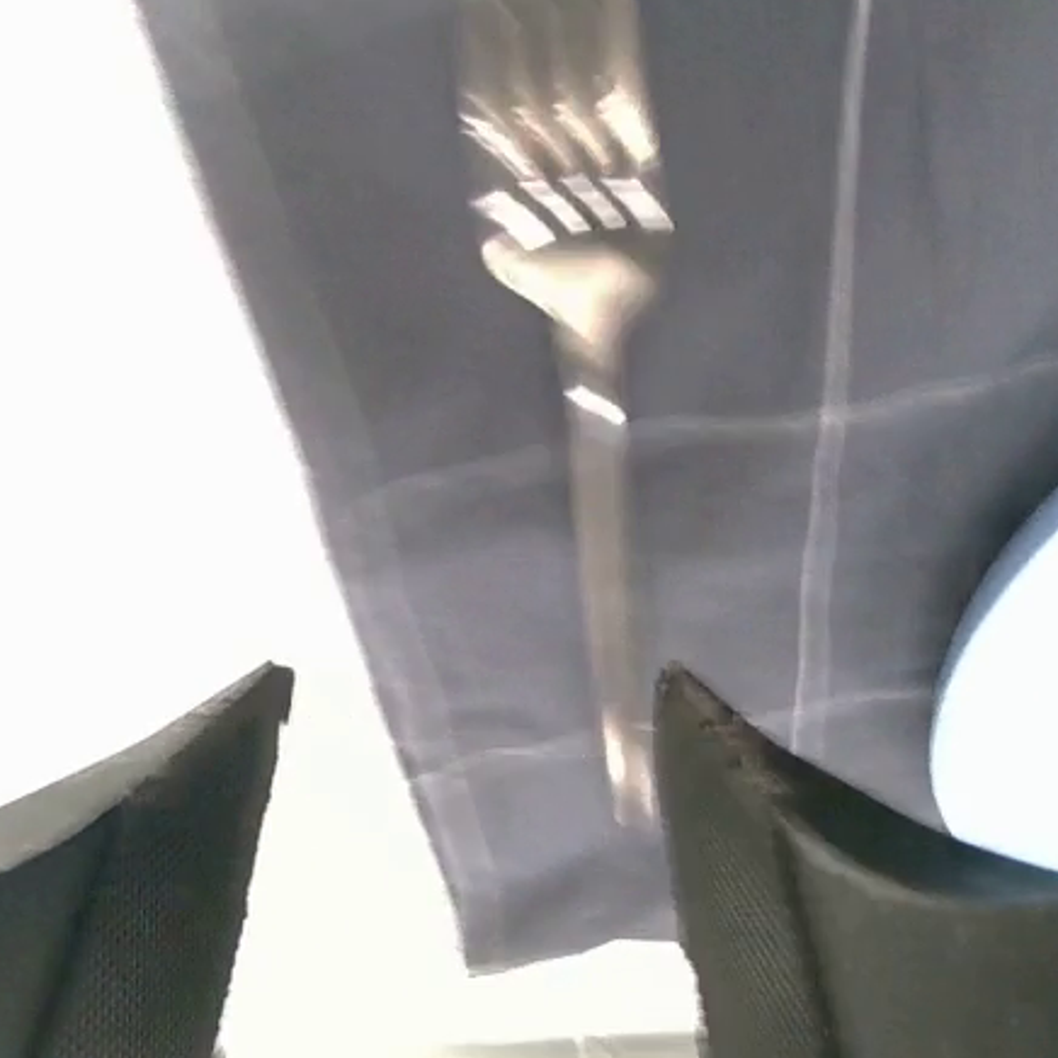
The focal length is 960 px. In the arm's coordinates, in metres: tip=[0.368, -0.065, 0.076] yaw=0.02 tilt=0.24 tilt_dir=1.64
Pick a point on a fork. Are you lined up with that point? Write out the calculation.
Fork: pixel (549, 81)
Spot straight below the gripper: (480, 481)
Offset right in the picture: about 0.012 m
Offset up in the picture: about 0.076 m
Picture right, in the arm's axes = (cos(yaw), sin(yaw)) = (cos(0.02), sin(0.02)) = (1.000, 0.020)
Picture up, in the arm's axes = (-sin(yaw), cos(yaw)) = (-0.020, 1.000)
Move = offset right * picture right + offset up * picture up = 0.012 * (1.000, 0.020) + 0.076 * (-0.020, 1.000) = (0.010, 0.076) m
Target = tip + move = (0.368, -0.065) + (0.010, 0.076) = (0.378, 0.011) m
Distance to move = sqrt(0.010^2 + 0.076^2) = 0.077 m
Lined up (within 0.02 m)? 0.077 >= 0.02, so no
